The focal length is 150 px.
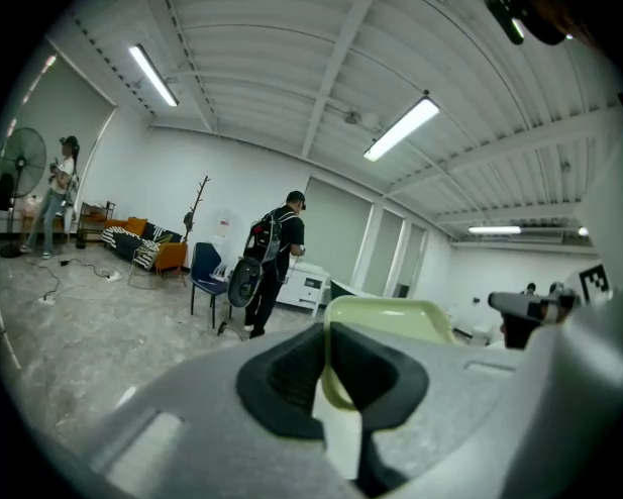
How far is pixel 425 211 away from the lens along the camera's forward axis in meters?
3.100

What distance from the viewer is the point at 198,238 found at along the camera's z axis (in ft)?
8.013

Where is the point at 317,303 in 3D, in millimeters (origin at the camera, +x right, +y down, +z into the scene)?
(95, 890, 2424)

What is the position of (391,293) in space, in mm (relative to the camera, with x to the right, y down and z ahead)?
(1869, 1045, 3252)

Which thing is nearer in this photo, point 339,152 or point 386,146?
point 386,146

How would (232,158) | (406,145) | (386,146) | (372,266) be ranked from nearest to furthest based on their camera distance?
(386,146)
(406,145)
(232,158)
(372,266)

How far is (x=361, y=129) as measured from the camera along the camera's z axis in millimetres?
1696

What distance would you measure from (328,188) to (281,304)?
2425mm

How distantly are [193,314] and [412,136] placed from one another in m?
3.394

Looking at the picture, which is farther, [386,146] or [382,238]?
[382,238]

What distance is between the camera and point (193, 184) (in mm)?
2352

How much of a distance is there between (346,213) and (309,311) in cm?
208.6

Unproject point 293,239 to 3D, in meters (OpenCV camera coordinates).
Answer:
(-0.169, -0.089, 1.409)

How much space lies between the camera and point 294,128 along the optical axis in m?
2.048

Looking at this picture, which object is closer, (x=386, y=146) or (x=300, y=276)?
(x=386, y=146)

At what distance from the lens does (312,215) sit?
9.719 ft

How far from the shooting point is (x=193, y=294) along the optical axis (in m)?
1.405

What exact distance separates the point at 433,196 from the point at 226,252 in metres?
4.172

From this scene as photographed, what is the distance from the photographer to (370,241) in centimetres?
312.9

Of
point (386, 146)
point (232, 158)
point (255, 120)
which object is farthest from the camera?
point (232, 158)

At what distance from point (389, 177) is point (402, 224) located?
4.448 ft

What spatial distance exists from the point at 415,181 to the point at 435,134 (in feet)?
3.127

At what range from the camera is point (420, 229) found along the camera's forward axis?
139.47 inches
